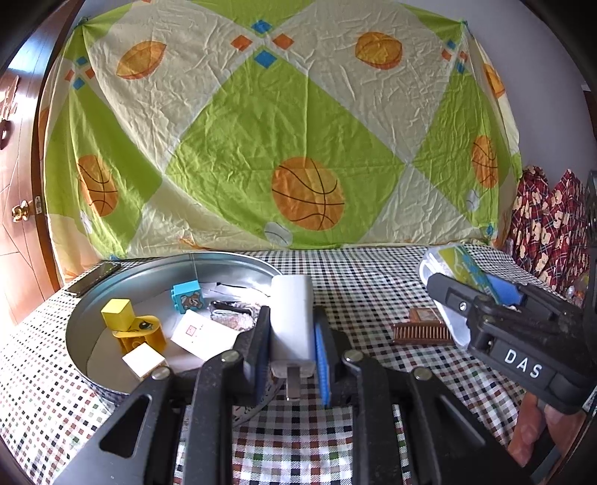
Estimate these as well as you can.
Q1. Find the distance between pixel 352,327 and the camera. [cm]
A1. The camera is 26.6 cm from pixel 352,327.

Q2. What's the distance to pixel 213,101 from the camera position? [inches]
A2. It's about 14.3 in away.

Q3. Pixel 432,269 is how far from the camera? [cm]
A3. That's 14.1 cm.

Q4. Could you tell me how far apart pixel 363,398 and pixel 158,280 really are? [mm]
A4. Close to 354 mm.

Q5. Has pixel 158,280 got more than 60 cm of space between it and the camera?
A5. No

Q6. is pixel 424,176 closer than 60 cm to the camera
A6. Yes

